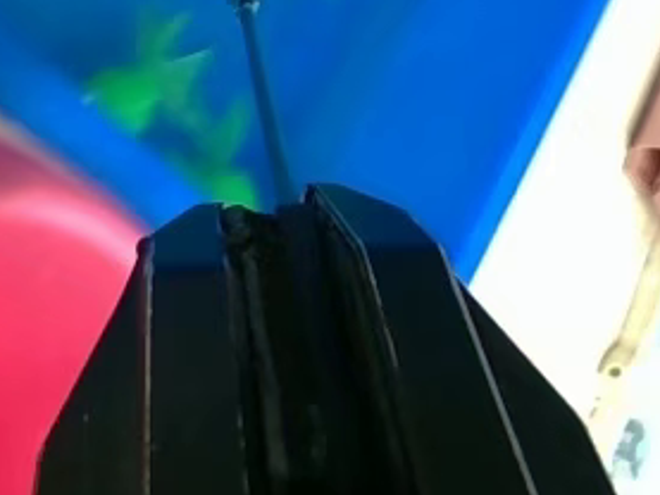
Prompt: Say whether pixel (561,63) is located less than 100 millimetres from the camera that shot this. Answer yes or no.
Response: No

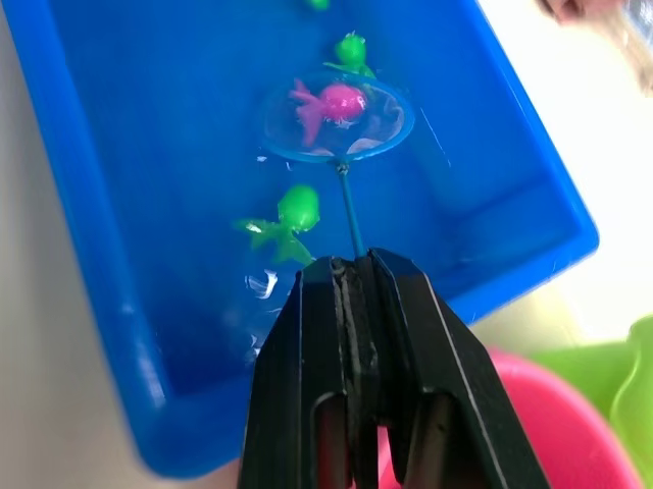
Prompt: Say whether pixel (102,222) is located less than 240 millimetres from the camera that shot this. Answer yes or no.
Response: Yes

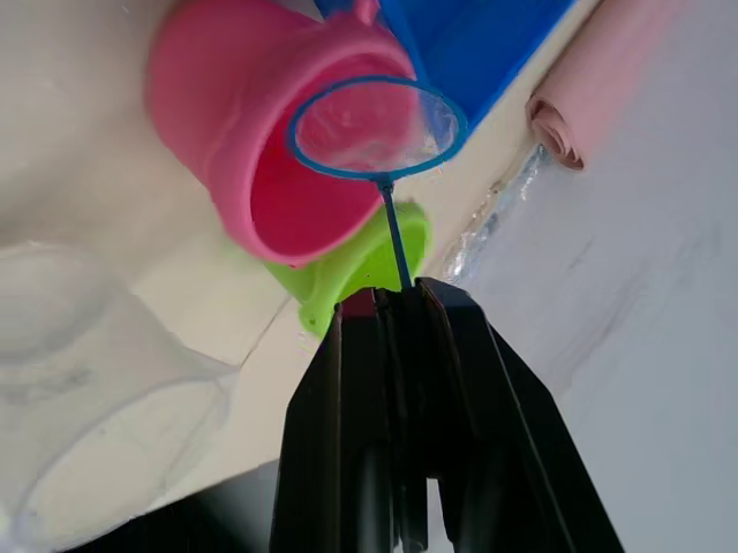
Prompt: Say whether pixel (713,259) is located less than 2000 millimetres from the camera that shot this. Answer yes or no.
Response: Yes

